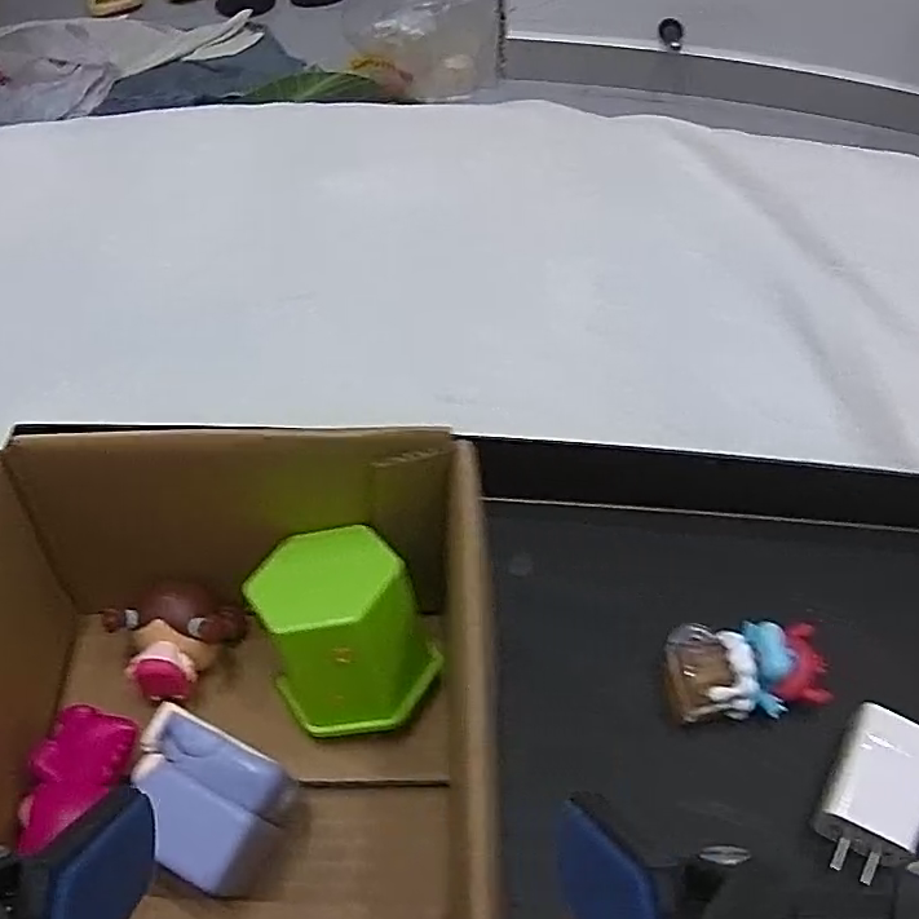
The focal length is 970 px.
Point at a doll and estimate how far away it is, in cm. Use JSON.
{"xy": [179, 636], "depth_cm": 33.0}
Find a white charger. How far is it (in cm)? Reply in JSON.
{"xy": [883, 778], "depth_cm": 29.2}
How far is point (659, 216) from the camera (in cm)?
49.0
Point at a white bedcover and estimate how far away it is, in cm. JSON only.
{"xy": [198, 268], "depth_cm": 49.1}
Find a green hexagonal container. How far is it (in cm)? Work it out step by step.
Pixel: (343, 630)
Edges: (305, 533), (384, 733)
Size in pixels = √((384 − 305)² + (733 − 533)²) = 215 px
Actual size ≈ 7.1 cm
Distance = focal length × actual size / size in pixels = 970 × 7.1 / 215 = 32.0 cm
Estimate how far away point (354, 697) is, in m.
0.309
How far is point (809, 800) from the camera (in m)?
0.309
